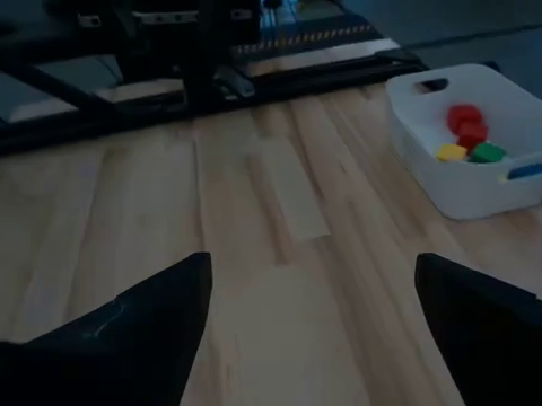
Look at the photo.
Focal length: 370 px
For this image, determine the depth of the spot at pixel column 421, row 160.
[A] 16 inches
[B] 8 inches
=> A
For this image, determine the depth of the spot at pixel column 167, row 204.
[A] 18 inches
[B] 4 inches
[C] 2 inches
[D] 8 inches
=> A
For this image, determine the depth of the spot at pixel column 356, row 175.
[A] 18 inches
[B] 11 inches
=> A
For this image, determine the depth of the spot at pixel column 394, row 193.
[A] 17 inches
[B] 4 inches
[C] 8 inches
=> A
